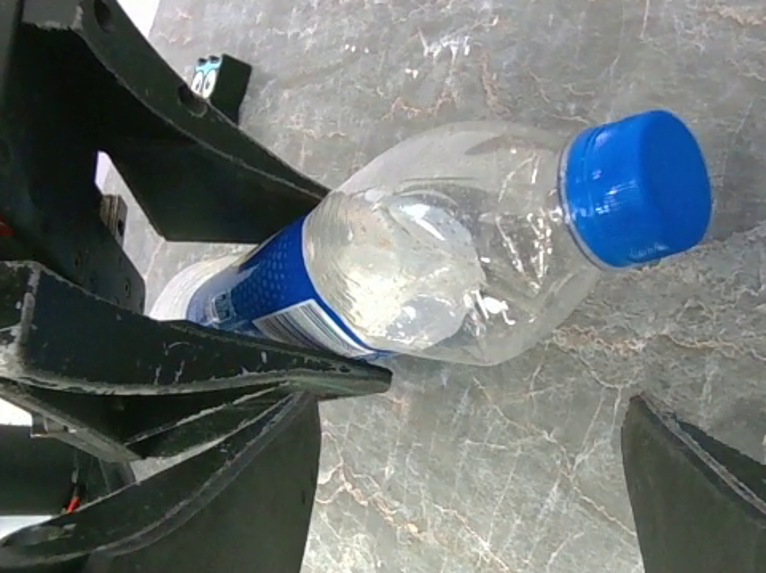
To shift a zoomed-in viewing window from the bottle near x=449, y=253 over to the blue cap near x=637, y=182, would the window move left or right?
right

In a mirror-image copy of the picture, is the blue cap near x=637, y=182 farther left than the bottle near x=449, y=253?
yes

